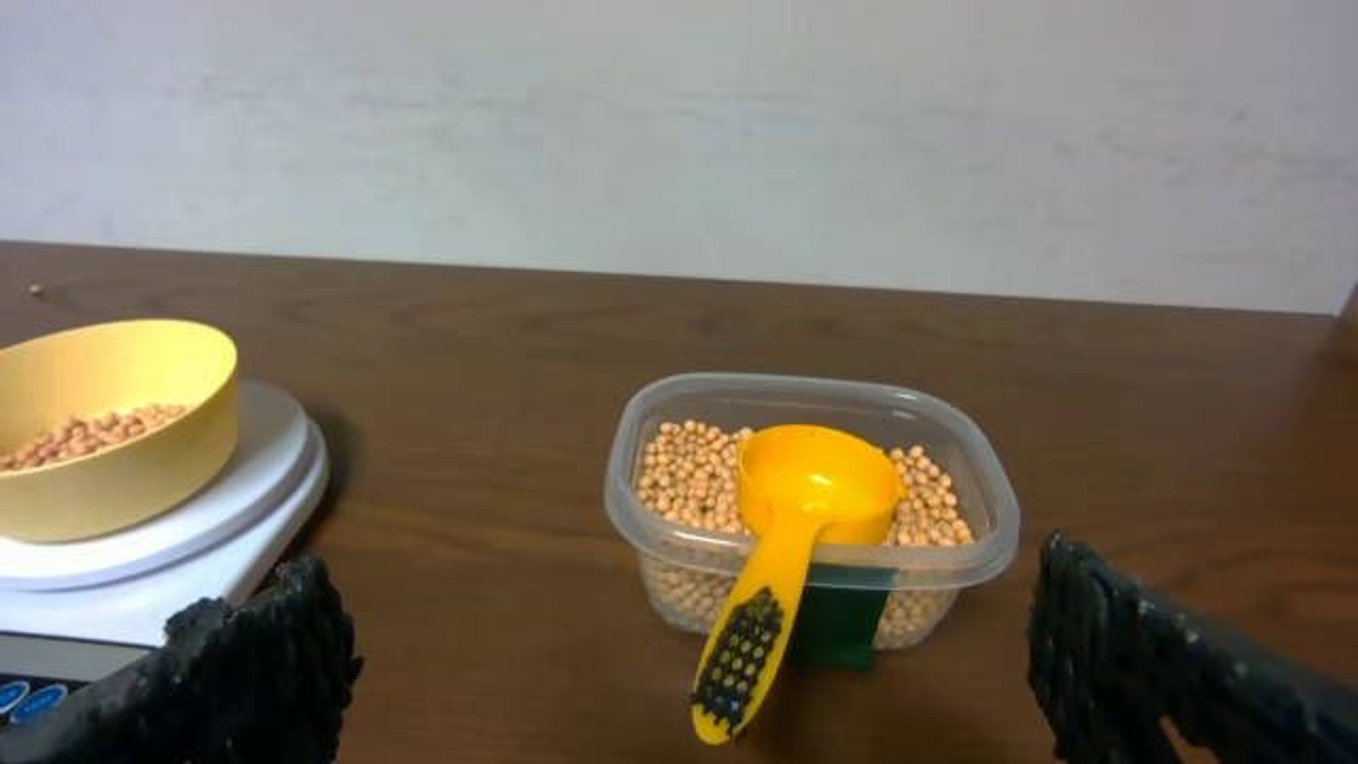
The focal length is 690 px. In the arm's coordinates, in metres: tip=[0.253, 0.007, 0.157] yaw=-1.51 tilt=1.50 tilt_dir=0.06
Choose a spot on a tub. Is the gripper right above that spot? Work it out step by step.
Tub: at (690, 480)
Going straight down, the gripper lands: below the picture
Error right in the picture ≈ 0.010 m
Error up in the picture ≈ 0.177 m
Picture right, in the arm's axes = (cos(yaw), sin(yaw)) = (cos(-1.51), sin(-1.51)) = (0.061, -0.998)
Picture up, in the arm's axes = (-sin(yaw), cos(yaw)) = (0.998, 0.061)
Move = error right * picture right + error up * picture up = 0.010 * (0.061, -0.998) + 0.177 * (0.998, 0.061) = (0.177, 0.001) m
Target = tip + move = (0.253, 0.007) + (0.177, 0.001) = (0.430, 0.008) m
Distance to move = sqrt(0.177^2 + 0.001^2) = 0.177 m
Lined up (within 0.02 m)? 0.177 >= 0.02, so no
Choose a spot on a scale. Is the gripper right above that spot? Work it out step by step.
Scale: at (213, 521)
Going straight down, the gripper lands: below the picture
Error right in the picture ≈ -0.194 m
Error up in the picture ≈ 0.159 m
Picture right, in the arm's axes = (cos(yaw), sin(yaw)) = (cos(-1.51), sin(-1.51)) = (0.061, -0.998)
Picture up, in the arm's axes = (-sin(yaw), cos(yaw)) = (0.998, 0.061)
Move = error right * picture right + error up * picture up = -0.194 * (0.061, -0.998) + 0.159 * (0.998, 0.061) = (0.147, 0.203) m
Target = tip + move = (0.253, 0.007) + (0.147, 0.203) = (0.400, 0.210) m
Distance to move = sqrt(0.147^2 + 0.203^2) = 0.251 m
Lined up (within 0.02 m)? 0.251 >= 0.02, so no
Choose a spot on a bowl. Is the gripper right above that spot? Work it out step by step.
Bowl: at (107, 425)
Going straight down, the gripper lands: below the picture
Error right in the picture ≈ -0.265 m
Error up in the picture ≈ 0.203 m
Picture right, in the arm's axes = (cos(yaw), sin(yaw)) = (cos(-1.51), sin(-1.51)) = (0.061, -0.998)
Picture up, in the arm's axes = (-sin(yaw), cos(yaw)) = (0.998, 0.061)
Move = error right * picture right + error up * picture up = -0.265 * (0.061, -0.998) + 0.203 * (0.998, 0.061) = (0.186, 0.277) m
Target = tip + move = (0.253, 0.007) + (0.186, 0.277) = (0.439, 0.284) m
Distance to move = sqrt(0.186^2 + 0.277^2) = 0.334 m
Lined up (within 0.02 m)? 0.334 >= 0.02, so no
